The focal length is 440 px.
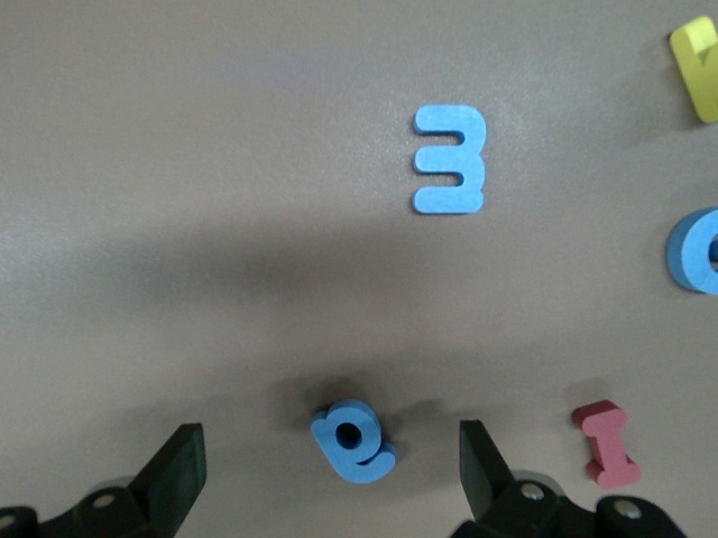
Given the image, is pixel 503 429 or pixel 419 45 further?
pixel 503 429

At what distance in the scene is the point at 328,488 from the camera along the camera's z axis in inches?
6.73

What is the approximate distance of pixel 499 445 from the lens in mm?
167

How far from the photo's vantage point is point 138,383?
165 mm

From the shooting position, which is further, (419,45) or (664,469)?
(664,469)

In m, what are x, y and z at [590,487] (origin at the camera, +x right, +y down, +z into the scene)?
(0.090, 0.085, 0.169)

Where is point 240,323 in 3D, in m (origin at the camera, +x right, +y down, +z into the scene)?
(-0.045, 0.020, 0.161)

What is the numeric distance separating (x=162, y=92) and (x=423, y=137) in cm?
9.2

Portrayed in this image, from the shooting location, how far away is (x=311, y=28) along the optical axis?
0.15 m

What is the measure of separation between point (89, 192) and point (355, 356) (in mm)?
113

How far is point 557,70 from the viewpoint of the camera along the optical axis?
0.15m

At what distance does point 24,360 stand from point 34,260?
3.9cm

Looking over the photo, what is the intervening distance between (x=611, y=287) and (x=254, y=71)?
14.9cm

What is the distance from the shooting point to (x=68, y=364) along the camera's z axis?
165 millimetres

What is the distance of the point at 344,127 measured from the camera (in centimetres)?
15.1

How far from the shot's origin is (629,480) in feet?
0.53

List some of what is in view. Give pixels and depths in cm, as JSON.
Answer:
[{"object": "blue letter", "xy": [352, 442], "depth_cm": 16.6}]
